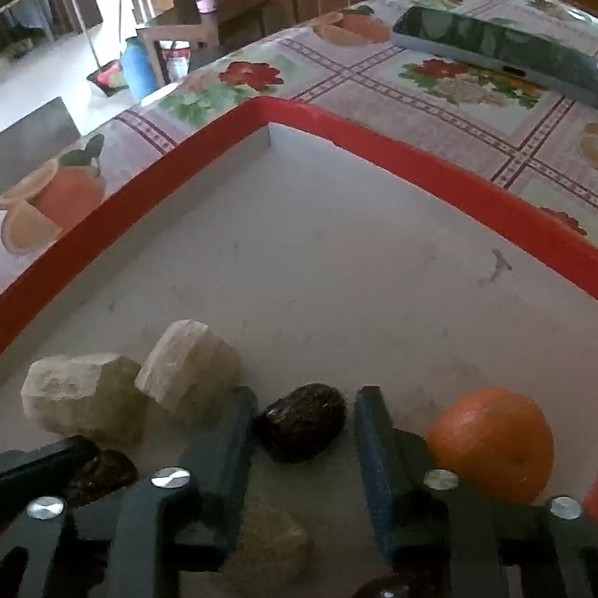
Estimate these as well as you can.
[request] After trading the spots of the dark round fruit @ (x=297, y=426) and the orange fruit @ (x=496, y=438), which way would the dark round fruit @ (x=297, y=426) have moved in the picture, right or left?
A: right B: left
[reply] A
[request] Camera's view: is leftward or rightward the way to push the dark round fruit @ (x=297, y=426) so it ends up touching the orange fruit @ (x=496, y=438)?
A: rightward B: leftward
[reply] A
